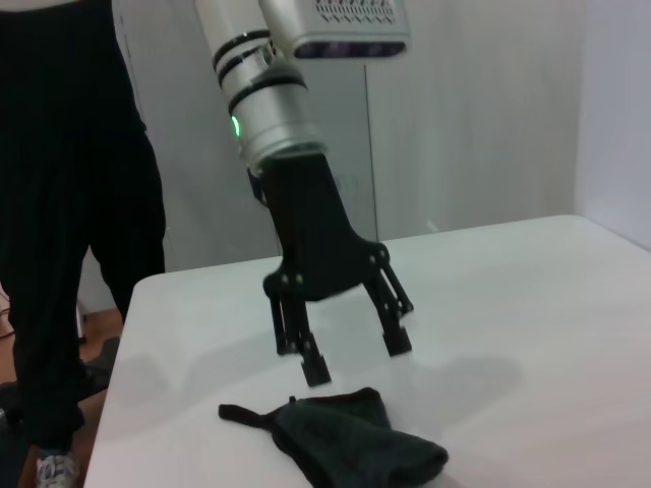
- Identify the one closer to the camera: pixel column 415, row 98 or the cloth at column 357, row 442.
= cloth at column 357, row 442
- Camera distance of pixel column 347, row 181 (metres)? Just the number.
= 2.114
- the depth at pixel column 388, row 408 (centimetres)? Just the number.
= 47.8
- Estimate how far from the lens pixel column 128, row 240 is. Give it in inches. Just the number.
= 52.7
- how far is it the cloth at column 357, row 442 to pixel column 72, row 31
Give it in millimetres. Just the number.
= 972
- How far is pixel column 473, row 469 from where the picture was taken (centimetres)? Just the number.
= 41.2
